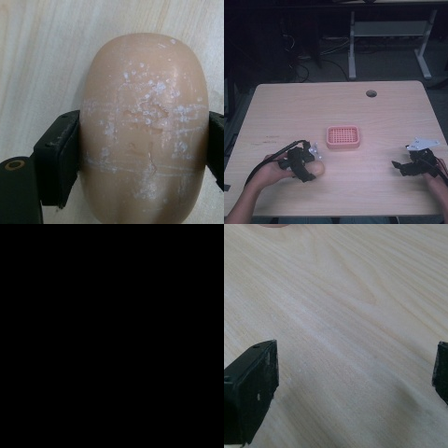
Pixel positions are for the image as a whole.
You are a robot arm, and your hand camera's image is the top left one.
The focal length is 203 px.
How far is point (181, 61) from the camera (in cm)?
7.6
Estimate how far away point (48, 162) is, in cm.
6.6
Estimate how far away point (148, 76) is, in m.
0.072
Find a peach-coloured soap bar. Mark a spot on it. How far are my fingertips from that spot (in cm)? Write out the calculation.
Where the fingertips would meet: at (140, 125), depth ≈ 11.4 cm
Peach-coloured soap bar: at (143, 126), depth ≈ 7.0 cm
Forward = object depth − fingertip depth = 7.0 − 11.4 = -4.4 cm
Right of the fingertips ≈ -0.3 cm
Down from the fingertips ≈ -0.3 cm
Total distance = √(forward² + right² + down²) = √((-4.4)² + (-0.3)² + (-0.3)²) = 4.4 cm
